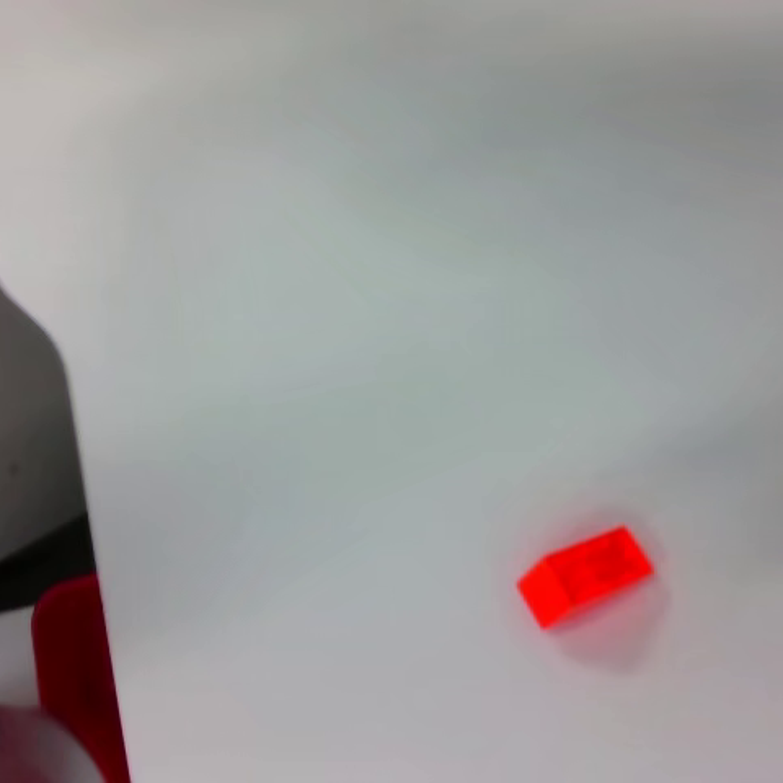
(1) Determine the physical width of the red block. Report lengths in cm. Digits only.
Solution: 1.6
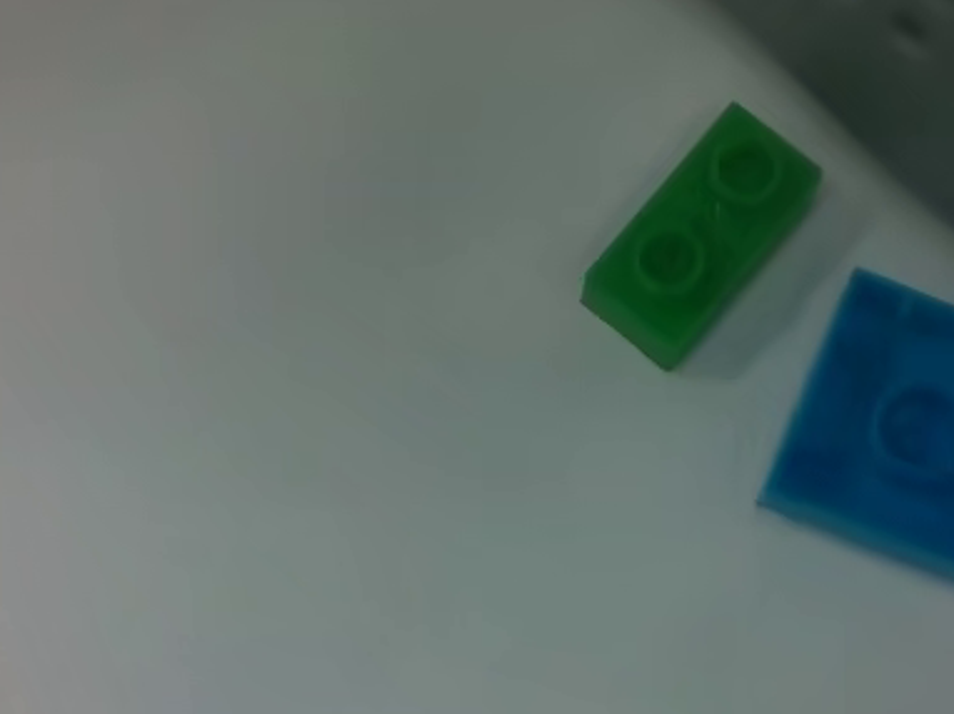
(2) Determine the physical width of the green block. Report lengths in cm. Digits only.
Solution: 1.8
